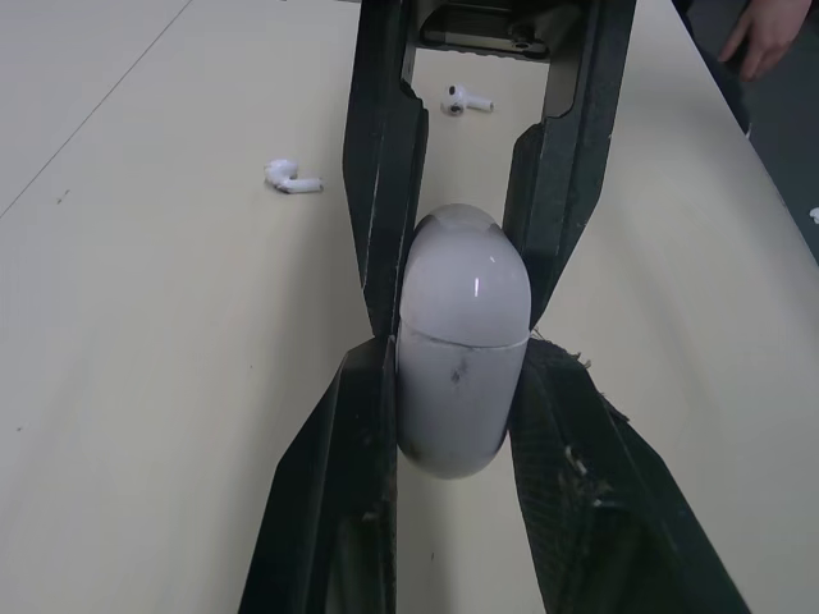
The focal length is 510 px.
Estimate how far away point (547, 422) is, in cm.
6.6
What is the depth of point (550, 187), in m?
0.087
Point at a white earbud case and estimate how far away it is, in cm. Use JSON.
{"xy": [461, 347], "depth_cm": 7.2}
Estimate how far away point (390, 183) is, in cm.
8.9
